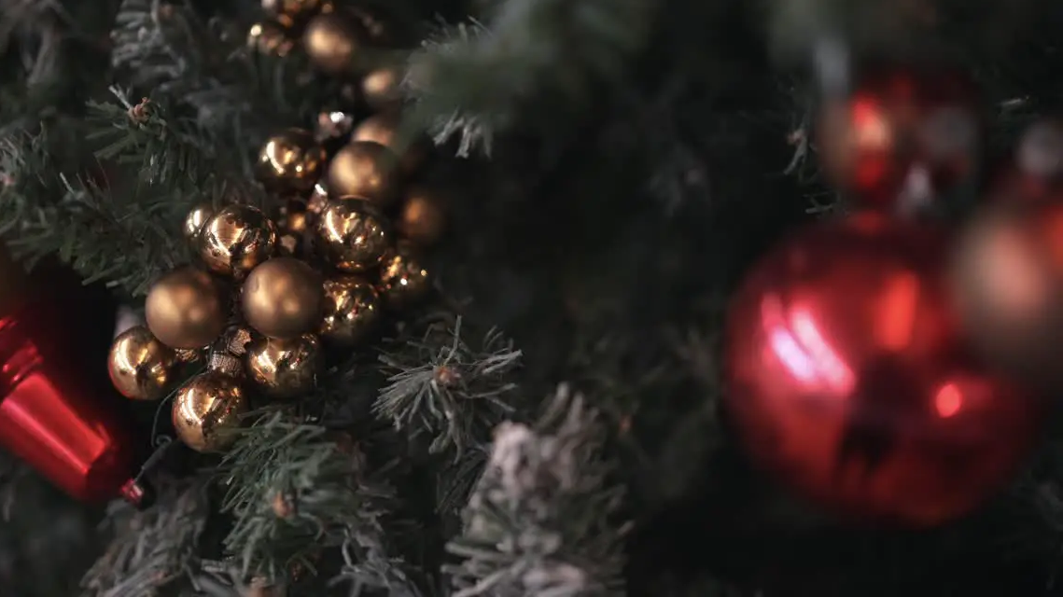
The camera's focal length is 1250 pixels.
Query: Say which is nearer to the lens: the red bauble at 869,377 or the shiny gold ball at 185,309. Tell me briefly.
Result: The red bauble.
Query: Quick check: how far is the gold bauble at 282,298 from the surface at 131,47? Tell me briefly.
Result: 0.082 metres or so.
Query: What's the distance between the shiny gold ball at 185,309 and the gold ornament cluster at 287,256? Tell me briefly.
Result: roughly 0.033 metres
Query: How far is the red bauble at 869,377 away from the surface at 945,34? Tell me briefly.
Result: Looks like 0.062 metres.
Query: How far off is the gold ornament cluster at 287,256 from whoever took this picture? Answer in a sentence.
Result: It's roughly 0.303 metres from the lens.
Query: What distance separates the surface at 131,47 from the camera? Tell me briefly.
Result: Roughly 0.311 metres from the viewpoint.
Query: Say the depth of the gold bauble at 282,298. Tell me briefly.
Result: Maybe 0.278 metres.
